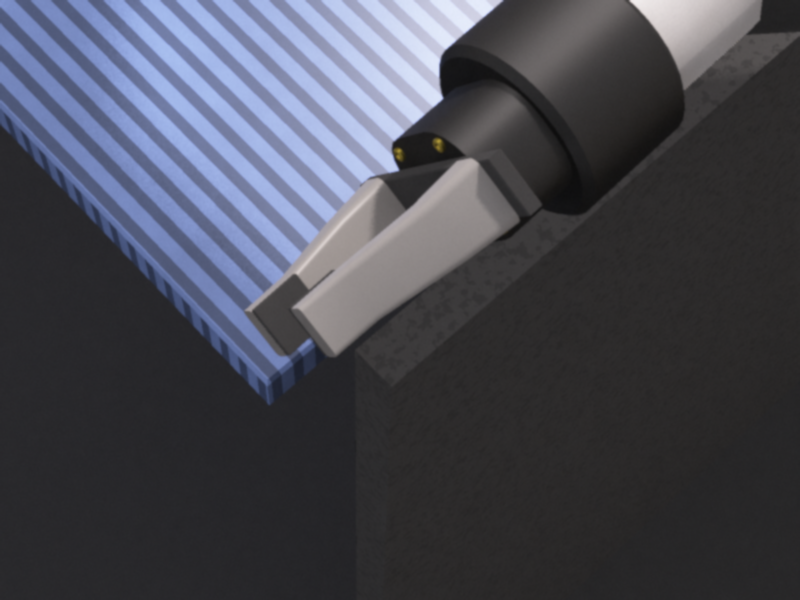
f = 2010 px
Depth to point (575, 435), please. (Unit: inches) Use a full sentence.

The image puts point (575, 435) at a depth of 42.7 inches.

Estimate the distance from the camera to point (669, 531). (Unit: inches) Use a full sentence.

The z-distance from the camera to point (669, 531) is 61.7 inches.

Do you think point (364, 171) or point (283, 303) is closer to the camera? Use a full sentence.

The nearer to the camera, of point (364, 171) and point (283, 303), is point (283, 303).

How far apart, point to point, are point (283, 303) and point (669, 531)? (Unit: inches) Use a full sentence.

The vector from point (283, 303) to point (669, 531) has a length of 37.3 inches.

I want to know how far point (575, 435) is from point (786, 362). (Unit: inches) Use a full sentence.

The real-world distance between point (575, 435) and point (786, 362) is approximately 17.5 inches.

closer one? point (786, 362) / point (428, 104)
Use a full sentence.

Between point (786, 362) and point (428, 104), the one that comes first in depth is point (428, 104).

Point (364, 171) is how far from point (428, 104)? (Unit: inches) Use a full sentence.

A string stretched from point (428, 104) to point (364, 171) would measure 2.0 inches.

